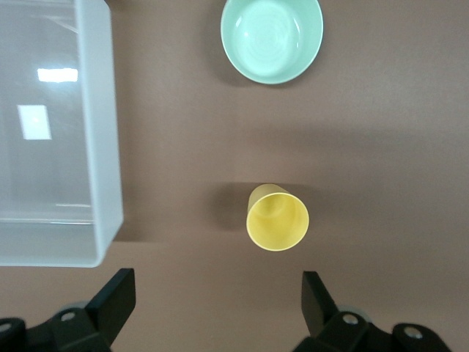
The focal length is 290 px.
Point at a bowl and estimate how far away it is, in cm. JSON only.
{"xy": [271, 37], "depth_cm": 37.0}
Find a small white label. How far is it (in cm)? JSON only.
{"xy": [33, 115], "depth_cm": 38.2}
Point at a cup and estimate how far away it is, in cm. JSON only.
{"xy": [277, 221], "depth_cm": 40.8}
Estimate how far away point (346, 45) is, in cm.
37.9
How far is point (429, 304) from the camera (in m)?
0.485
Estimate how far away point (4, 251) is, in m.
0.347
